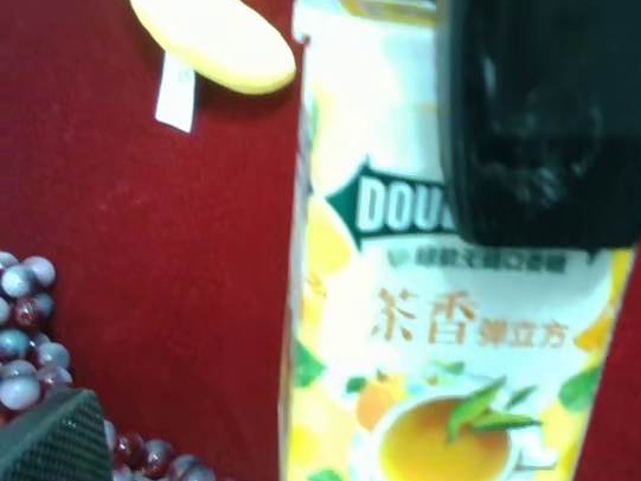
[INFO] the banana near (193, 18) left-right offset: 0.099 m to the left
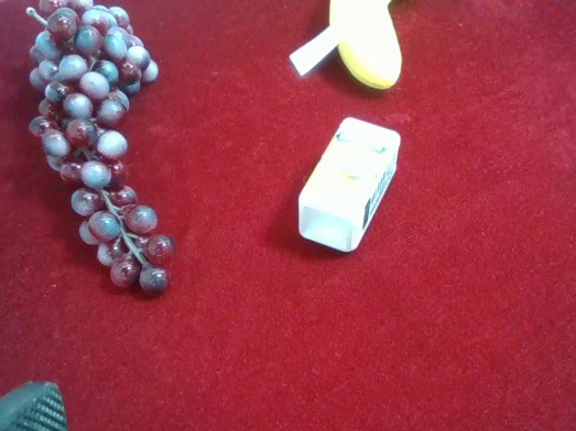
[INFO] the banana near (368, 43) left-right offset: 0.036 m to the right
